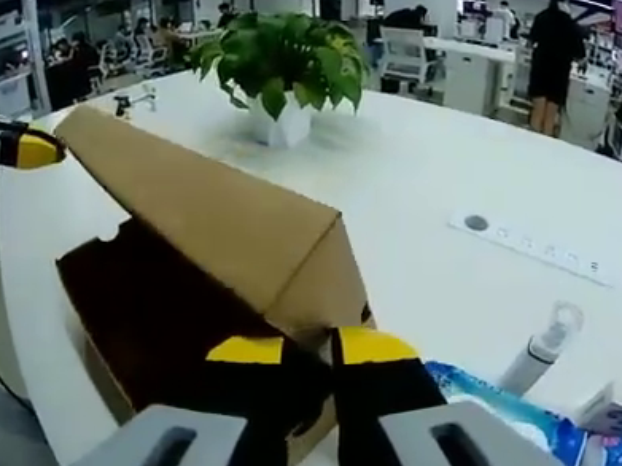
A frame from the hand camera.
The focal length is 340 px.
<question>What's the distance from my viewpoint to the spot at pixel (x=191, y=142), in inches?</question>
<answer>Around 29.6 inches.</answer>
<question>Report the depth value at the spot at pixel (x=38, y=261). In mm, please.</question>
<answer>Around 401 millimetres.</answer>
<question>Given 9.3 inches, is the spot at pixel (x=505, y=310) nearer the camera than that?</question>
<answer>No.</answer>
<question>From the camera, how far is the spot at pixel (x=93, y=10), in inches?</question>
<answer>Around 167.7 inches.</answer>
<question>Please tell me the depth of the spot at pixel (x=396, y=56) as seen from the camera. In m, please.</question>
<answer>Around 2.942 metres.</answer>
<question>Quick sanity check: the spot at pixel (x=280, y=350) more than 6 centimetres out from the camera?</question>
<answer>Yes.</answer>
